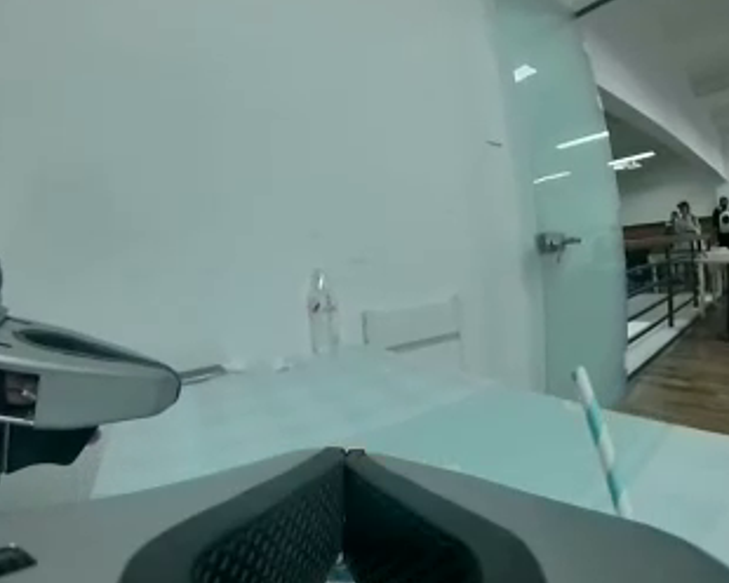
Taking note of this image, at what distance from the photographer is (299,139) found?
2.865 feet

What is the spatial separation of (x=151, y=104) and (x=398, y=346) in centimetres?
89.9

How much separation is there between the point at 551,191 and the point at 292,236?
1.01 m

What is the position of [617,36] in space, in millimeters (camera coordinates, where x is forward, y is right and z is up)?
(1670, 1634, 1587)

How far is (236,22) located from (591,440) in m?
1.16

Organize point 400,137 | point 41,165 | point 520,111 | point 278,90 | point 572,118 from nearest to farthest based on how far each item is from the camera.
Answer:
point 41,165
point 278,90
point 400,137
point 520,111
point 572,118

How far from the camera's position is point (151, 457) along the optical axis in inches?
15.43

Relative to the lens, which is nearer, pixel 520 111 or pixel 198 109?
pixel 198 109

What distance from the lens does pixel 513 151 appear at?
1.26 m

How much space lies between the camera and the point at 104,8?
0.61m

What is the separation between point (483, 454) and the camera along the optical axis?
1.200 ft

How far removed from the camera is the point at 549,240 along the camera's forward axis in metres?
1.15

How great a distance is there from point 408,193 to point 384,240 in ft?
0.56

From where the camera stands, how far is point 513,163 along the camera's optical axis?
126.1 cm

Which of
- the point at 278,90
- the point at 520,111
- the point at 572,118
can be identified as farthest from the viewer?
the point at 572,118

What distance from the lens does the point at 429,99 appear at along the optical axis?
1.07 meters

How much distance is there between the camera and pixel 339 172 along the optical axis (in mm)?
929

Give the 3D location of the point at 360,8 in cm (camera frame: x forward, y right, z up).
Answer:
(95.0, -0.4, 91.4)

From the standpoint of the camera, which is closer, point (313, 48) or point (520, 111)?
point (313, 48)

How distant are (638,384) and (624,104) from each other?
2.07m

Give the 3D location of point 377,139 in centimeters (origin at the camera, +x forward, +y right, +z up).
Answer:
(98.1, 4.0, 44.2)

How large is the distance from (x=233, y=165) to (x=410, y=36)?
779mm
